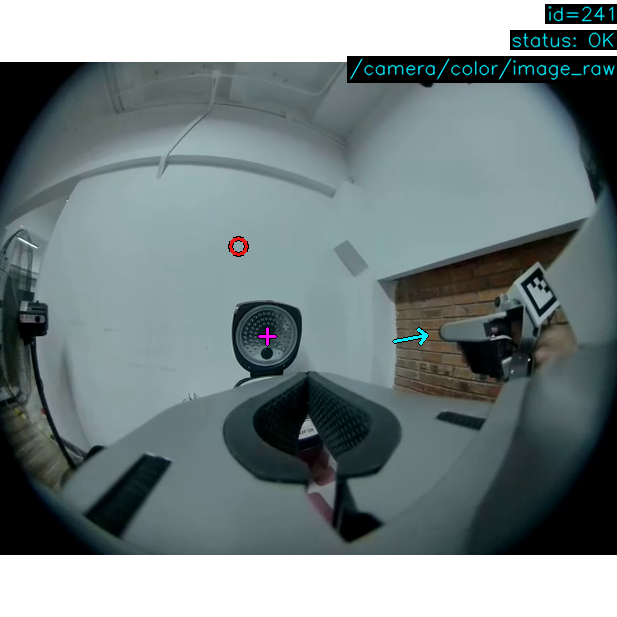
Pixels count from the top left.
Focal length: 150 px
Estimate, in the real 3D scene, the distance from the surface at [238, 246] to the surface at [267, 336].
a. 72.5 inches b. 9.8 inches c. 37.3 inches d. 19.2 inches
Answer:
d. 19.2 inches
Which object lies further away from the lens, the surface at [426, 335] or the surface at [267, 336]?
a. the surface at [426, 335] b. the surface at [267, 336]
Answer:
a. the surface at [426, 335]
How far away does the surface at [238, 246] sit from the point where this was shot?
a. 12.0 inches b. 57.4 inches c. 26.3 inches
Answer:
c. 26.3 inches
